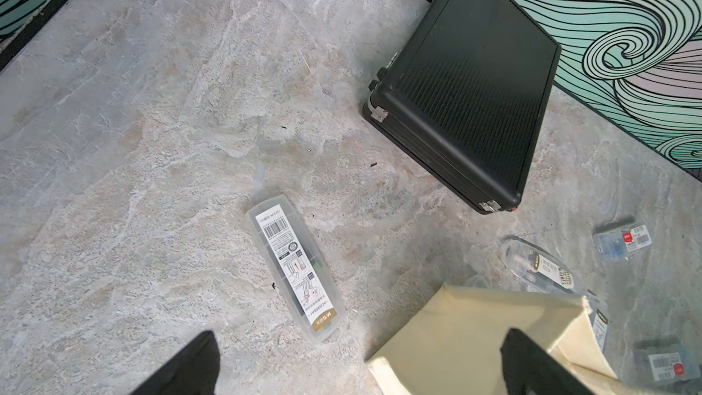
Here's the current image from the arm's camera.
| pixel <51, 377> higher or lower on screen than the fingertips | Lower |
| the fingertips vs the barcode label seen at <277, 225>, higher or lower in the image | Lower |
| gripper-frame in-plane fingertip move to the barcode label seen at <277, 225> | Left by 77 mm and down by 76 mm |
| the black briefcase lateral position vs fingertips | Right by 115 mm |
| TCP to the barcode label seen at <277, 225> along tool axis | 162 mm |
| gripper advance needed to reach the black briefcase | 281 mm |
